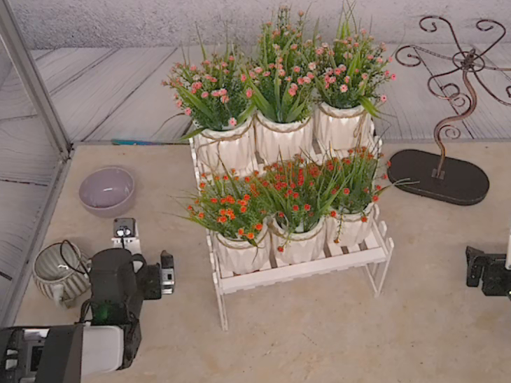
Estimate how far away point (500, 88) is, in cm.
86.4
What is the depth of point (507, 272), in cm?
85.0
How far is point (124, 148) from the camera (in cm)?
124.7
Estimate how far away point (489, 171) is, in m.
1.169
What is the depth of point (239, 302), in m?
0.972
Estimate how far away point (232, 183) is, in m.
0.803
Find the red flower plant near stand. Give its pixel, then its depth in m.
(295, 195), 0.766 m
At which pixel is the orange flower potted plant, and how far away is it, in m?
(233, 206), 0.758 m
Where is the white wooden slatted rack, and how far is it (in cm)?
(370, 258), 88.0 cm
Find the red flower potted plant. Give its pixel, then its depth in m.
(351, 216), 0.832 m
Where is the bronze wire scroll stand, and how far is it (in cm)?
(425, 175), 114.1 cm
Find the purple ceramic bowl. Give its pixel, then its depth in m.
(106, 192), 1.116 m
